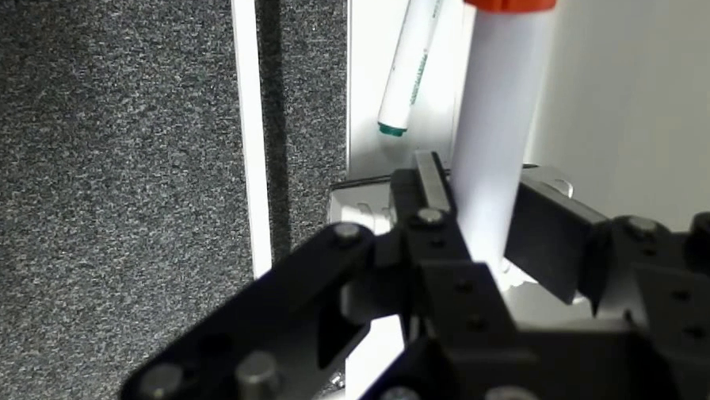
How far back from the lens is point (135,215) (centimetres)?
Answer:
92.8 centimetres
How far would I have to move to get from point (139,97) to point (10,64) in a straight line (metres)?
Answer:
0.178 metres
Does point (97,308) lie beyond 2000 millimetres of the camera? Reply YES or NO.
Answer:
NO
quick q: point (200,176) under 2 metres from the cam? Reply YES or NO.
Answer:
YES
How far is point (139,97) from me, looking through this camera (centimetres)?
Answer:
86.1 centimetres
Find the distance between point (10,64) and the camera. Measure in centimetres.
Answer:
76.3 centimetres
